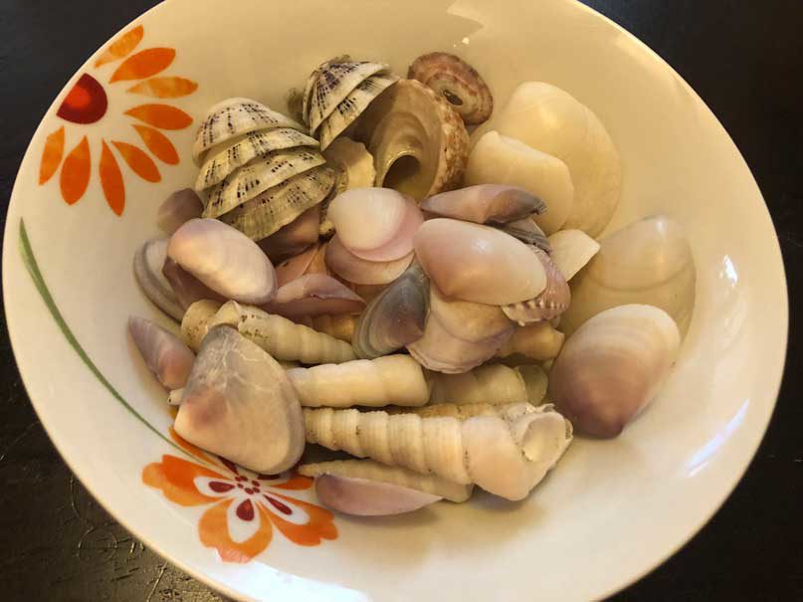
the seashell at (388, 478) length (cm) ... 4.1
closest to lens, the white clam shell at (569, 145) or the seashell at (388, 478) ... seashell
